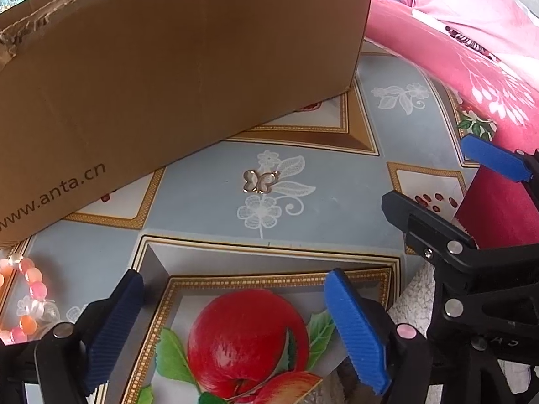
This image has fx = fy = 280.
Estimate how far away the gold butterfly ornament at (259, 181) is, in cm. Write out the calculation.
Physical size ~ 1.8 cm
Edge pixels: (244, 181), (277, 183)
Size in pixels = sqrt((277 - 244)**2 + (183 - 181)**2) = 33 px
Depth = focal length * physical size / size in pixels = 280 * 1.8 / 33 = 15.3 cm
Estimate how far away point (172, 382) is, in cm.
9.5
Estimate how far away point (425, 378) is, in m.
0.049
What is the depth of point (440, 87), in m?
0.190
